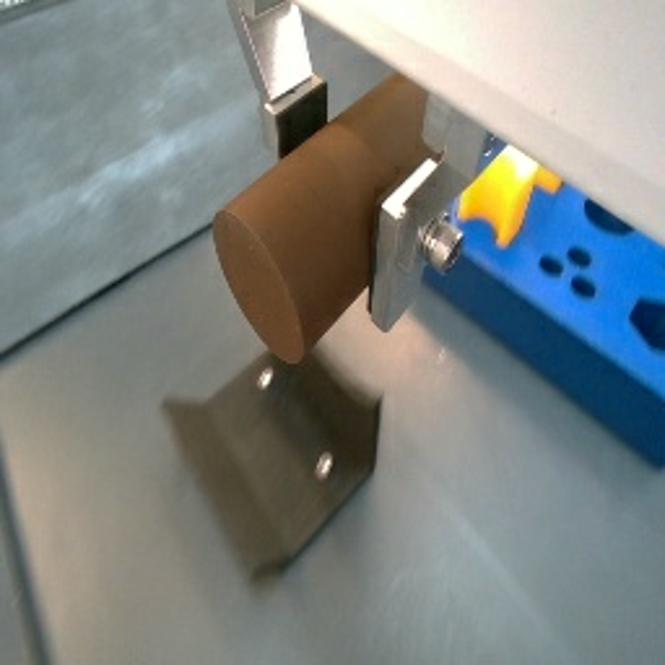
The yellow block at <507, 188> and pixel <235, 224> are 27.7 cm apart.
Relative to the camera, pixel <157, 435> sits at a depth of 32.3 cm.
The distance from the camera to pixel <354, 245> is 11.5 cm.
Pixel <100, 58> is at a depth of 40.0 cm.
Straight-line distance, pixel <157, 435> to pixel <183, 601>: 10.1 cm.
